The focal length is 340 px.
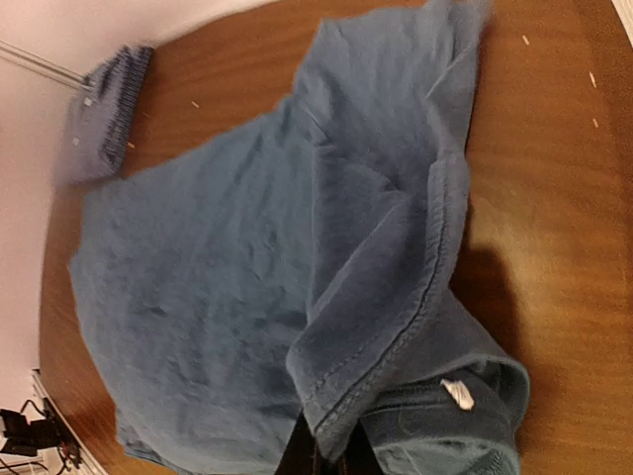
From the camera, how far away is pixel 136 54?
16.50 inches

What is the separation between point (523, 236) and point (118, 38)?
664mm

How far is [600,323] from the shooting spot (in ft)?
0.500

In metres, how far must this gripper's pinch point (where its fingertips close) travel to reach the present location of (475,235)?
0.155

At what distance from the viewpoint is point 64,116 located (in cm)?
60.5

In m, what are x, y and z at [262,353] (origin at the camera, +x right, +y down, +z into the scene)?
(-0.046, 0.092, 0.248)

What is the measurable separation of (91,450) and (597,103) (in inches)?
31.38

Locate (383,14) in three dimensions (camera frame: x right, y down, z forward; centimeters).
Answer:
(5.4, -19.4, 24.7)

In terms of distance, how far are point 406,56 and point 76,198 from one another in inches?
22.84

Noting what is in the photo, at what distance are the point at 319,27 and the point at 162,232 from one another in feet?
0.871

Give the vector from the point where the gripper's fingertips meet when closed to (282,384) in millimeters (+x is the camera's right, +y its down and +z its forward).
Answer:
(-31, 57, 143)

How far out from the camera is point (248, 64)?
0.318 metres

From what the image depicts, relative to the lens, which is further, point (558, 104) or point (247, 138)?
point (247, 138)

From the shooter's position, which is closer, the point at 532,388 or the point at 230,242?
the point at 532,388

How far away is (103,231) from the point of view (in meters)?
0.406

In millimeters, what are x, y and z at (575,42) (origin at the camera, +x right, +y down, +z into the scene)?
(191, -146, 172)

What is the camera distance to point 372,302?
133 mm

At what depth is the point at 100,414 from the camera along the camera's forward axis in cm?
39.2

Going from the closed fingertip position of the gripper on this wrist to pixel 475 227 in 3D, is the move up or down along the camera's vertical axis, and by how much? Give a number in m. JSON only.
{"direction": "up", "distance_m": 0.060}

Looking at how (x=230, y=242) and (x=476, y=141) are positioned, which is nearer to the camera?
(x=476, y=141)

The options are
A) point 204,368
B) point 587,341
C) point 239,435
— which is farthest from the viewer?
point 204,368

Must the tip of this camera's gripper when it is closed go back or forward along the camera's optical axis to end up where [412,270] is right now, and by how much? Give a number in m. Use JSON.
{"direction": "forward", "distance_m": 0.051}

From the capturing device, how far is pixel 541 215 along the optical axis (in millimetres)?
180

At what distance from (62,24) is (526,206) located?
0.719 meters

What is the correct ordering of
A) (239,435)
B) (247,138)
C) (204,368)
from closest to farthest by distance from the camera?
1. (239,435)
2. (204,368)
3. (247,138)

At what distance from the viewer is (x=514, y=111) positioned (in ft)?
0.635

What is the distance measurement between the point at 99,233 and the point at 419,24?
1.547ft
